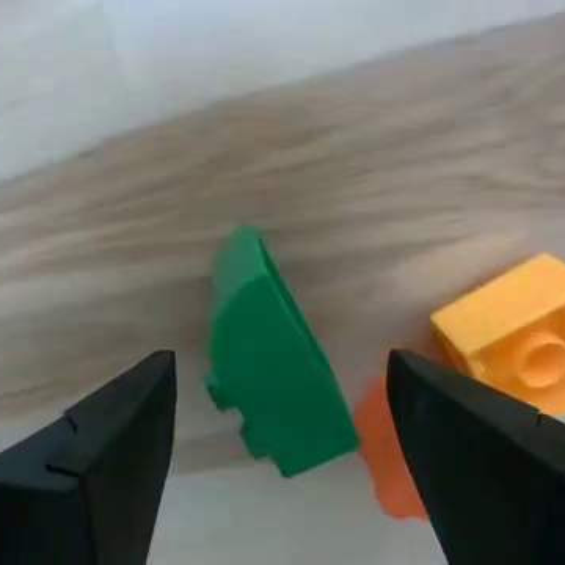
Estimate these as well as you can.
1. If the green block @ (x=267, y=353) were turned to face toward the yellow-orange block @ (x=535, y=339), which way would it face in the image, right or left? Answer in JSON.
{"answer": "right"}
2. One person says the yellow-orange block @ (x=535, y=339) is left of the green block @ (x=267, y=353) in the camera view; another says right. Which word did the correct person use: right or left? Answer in JSON.
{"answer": "right"}
